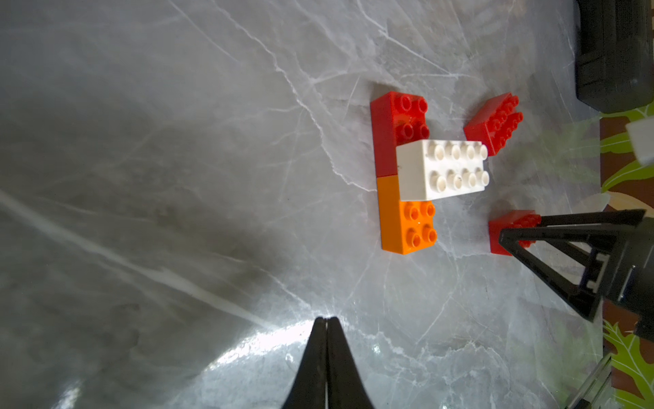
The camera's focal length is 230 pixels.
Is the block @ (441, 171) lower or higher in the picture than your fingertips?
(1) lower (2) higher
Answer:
(2) higher
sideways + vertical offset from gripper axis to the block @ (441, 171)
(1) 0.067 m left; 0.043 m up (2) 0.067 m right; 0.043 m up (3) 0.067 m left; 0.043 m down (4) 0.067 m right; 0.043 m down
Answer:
(2) 0.067 m right; 0.043 m up
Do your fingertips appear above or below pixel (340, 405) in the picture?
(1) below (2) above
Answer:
(2) above
